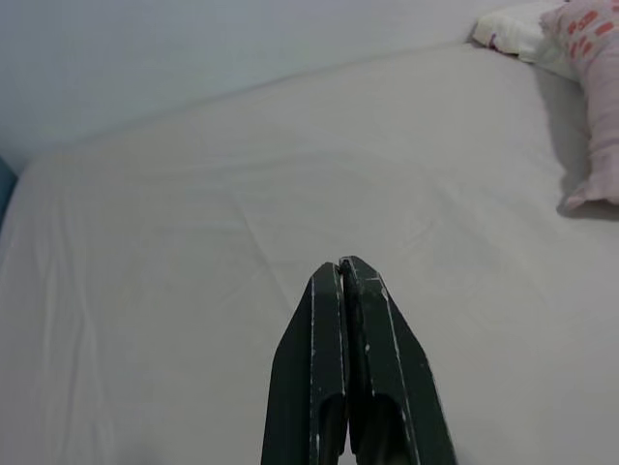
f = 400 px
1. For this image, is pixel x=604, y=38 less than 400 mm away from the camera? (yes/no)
no
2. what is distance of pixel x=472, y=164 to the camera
565 mm
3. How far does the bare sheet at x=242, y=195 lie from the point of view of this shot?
584 mm
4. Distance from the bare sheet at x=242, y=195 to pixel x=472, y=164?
340 mm
